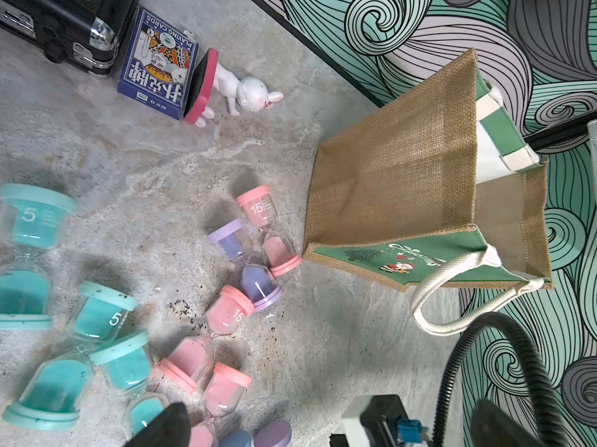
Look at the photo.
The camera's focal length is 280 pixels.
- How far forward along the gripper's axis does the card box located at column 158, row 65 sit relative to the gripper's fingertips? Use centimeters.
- Looks like 29cm.
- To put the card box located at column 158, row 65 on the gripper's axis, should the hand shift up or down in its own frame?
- Go up.
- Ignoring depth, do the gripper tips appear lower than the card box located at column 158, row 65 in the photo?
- Yes.
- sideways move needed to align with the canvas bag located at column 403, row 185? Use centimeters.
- I'd say 8cm right.
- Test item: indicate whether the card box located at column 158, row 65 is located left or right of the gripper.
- Left, no doubt.
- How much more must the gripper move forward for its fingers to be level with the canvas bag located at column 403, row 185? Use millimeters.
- 239mm more.
